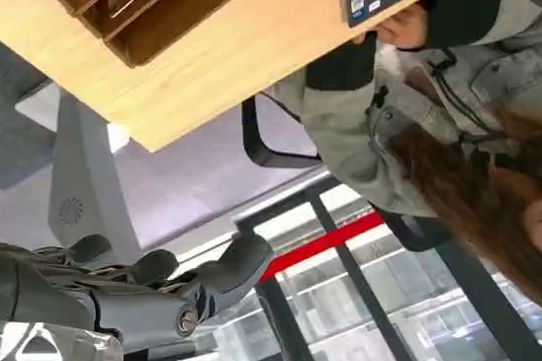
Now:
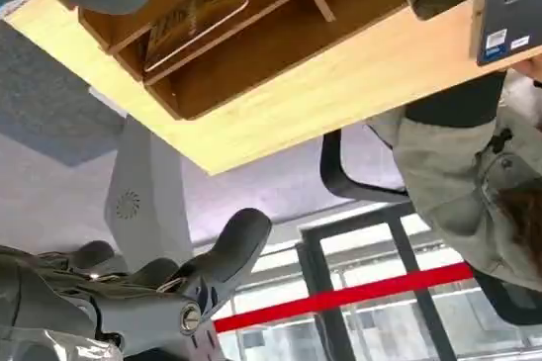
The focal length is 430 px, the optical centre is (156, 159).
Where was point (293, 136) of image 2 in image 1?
[219, 105]
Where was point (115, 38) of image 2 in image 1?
[78, 4]
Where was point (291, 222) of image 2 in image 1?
[225, 215]
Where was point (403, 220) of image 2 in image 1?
[322, 196]
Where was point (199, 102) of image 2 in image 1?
[146, 51]
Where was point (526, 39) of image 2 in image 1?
[378, 2]
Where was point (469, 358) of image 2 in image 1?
[395, 314]
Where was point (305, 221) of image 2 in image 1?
[237, 212]
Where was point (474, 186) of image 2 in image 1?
[368, 138]
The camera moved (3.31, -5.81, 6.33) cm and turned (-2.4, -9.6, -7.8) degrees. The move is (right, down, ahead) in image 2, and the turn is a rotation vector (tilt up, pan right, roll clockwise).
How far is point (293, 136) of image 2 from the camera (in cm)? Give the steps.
Same point in image 1: (219, 105)
Lens distortion: small
With the camera's turn undone = (219, 105) rotated by (2.4, 9.6, 7.8) degrees = (304, 99)
Parallax in y = 99 − 136 = -37 px
Pixels from centre = 99 − 159 = -60 px
Depth = (focal length × move down − pixels from centre × move ahead) ÷ parallax = (430 × (-5.81) − (-60) × 6.33) ÷ (-37) = (-2498.3 − (-379.8)) ÷ (-37) = -2118.5 ÷ (-37) = 57.3 cm
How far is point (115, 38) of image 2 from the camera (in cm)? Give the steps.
Same point in image 1: (78, 4)
Lens distortion: small
With the camera's turn undone = (78, 4) rotated by (2.4, 9.6, 7.8) degrees = (173, -19)
Parallax in x = 173 − 115 = 58 px
Pixels from centre = 173 − 156 = 17 px
Depth = (focal length × move right − pixels from centre × move ahead) ÷ parallax = (430 × 3.31 − 17 × 6.33) ÷ 58 = (1423.3 − 107.61) ÷ 58 = 1315.69 ÷ 58 = 22.7 cm
